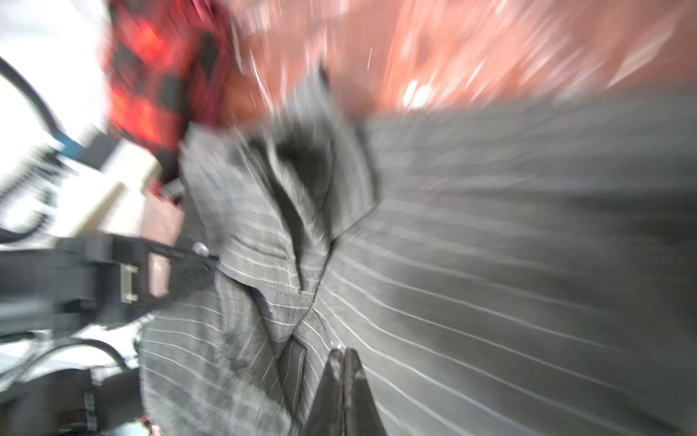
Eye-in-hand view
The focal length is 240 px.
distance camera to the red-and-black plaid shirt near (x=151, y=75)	10.8 inches
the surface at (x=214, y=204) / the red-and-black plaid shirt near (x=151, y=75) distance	7.5 inches
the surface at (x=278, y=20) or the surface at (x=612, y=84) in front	The surface at (x=612, y=84)
